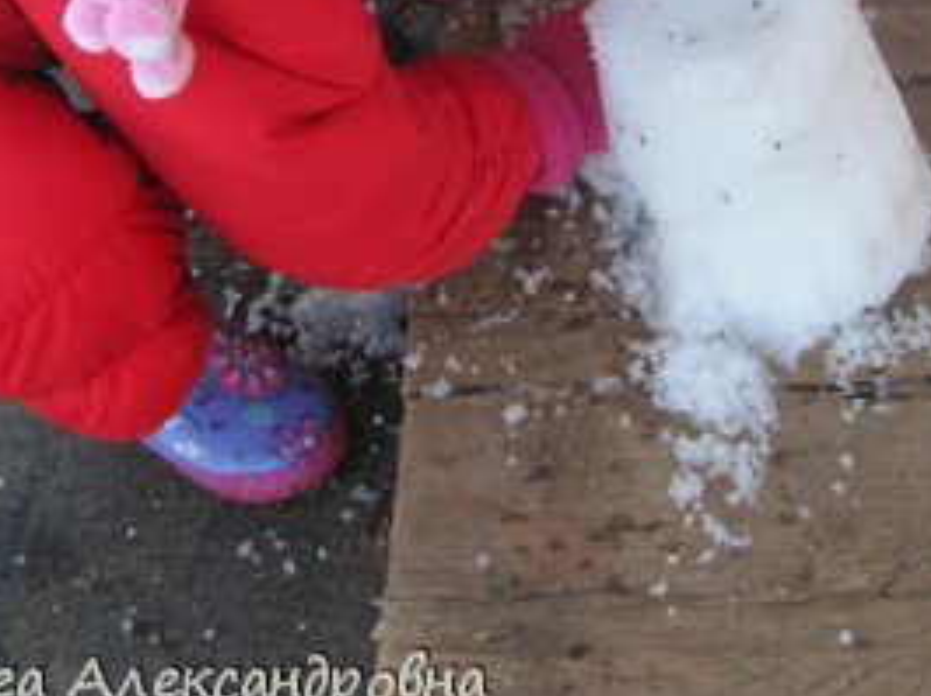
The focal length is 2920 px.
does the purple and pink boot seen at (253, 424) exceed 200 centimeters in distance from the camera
no
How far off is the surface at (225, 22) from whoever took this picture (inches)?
49.0
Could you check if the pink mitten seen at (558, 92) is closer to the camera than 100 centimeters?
no
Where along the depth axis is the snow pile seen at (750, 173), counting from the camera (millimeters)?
1279
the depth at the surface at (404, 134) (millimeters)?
1294
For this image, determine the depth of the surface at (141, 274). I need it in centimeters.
132.5
